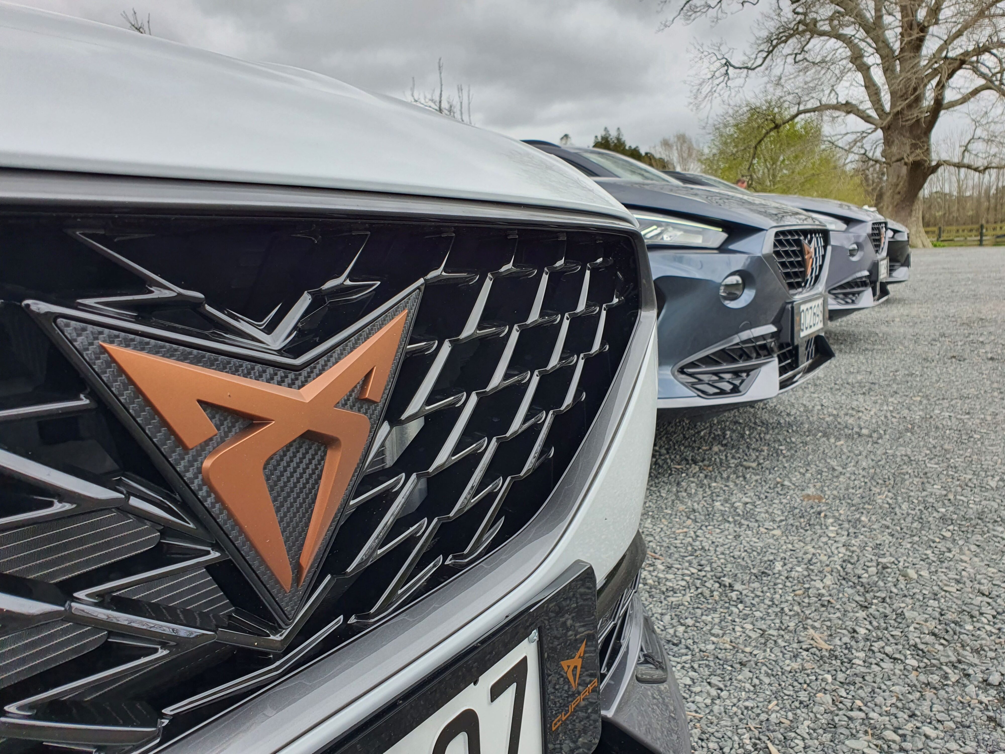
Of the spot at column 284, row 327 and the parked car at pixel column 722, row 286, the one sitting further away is the parked car at pixel column 722, row 286.
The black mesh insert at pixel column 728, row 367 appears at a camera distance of 297.9cm.
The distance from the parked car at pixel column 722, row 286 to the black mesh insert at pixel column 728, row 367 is 30.6cm.
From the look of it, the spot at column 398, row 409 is 111.3cm from the camera.
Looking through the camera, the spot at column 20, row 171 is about 84.5cm away.
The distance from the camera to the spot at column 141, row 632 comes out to 91.5cm.
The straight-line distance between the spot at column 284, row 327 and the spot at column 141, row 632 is 39.4cm.
